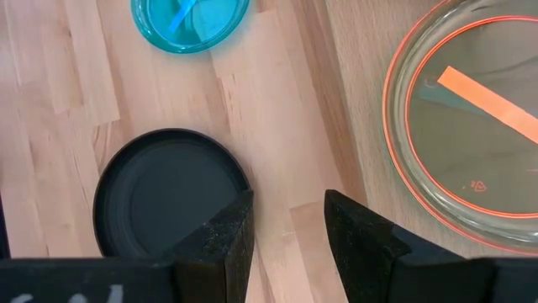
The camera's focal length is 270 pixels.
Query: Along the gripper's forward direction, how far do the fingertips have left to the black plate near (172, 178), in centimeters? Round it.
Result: 21 centimeters
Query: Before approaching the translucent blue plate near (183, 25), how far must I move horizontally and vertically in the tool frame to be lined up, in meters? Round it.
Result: left 0.12 meters and up 0.09 meters
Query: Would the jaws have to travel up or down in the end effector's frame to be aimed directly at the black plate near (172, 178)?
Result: down
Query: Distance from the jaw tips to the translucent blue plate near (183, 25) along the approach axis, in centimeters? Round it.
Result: 29 centimeters
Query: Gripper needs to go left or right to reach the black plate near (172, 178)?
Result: left
